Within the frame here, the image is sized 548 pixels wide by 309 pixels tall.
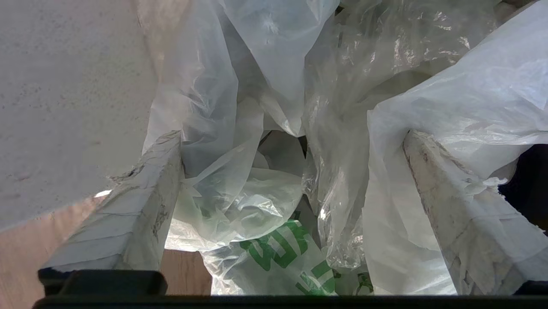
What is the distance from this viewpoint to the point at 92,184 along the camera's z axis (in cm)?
31.7

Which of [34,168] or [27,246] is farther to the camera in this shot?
[27,246]

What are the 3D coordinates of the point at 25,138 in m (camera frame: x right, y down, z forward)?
(-0.237, -0.015, 0.260)

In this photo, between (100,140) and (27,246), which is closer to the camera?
(100,140)

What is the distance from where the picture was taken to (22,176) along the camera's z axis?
0.25 m

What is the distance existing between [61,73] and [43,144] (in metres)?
0.09

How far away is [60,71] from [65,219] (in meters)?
0.36

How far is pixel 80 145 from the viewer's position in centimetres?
30.9

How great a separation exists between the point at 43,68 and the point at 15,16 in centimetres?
5.4

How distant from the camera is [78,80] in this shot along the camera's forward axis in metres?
0.32

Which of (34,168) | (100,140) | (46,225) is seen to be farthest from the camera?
(46,225)

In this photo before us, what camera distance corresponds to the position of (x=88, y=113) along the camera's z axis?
1.073ft

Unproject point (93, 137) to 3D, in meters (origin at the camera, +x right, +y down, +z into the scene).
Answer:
(-0.216, -0.020, 0.326)

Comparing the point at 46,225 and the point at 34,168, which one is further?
the point at 46,225

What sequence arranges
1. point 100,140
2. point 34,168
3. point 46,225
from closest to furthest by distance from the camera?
point 34,168, point 100,140, point 46,225

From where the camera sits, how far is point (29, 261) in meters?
0.58

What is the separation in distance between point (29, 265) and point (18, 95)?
20.22 inches

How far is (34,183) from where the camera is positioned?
258 mm

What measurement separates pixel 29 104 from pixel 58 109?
2.7 centimetres

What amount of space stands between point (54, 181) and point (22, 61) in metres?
0.12

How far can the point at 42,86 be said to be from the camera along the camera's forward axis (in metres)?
0.29

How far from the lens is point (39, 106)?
11.00 inches

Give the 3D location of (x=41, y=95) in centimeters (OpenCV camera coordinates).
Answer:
(-24.2, -6.1, 28.4)
